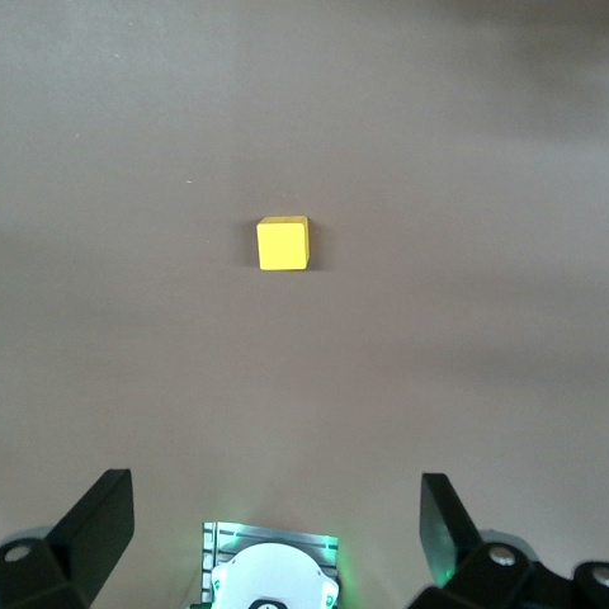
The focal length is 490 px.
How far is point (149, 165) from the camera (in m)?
0.55
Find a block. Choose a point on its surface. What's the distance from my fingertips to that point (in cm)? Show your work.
Where the fingertips would meet: at (281, 485), depth ~ 16.4 cm
Block: at (282, 242), depth ~ 51.6 cm
Forward = object depth - fingertip depth = 51.6 - 16.4 = 35.2 cm
Right of the fingertips ~ -2.2 cm
Down from the fingertips ~ -12.6 cm
Total distance = sqrt(forward**2 + right**2 + down**2) = sqrt(35.2**2 + (-2.2)**2 + (-12.6)**2) = 37.5 cm
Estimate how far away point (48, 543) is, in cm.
11.4
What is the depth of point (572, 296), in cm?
55.9
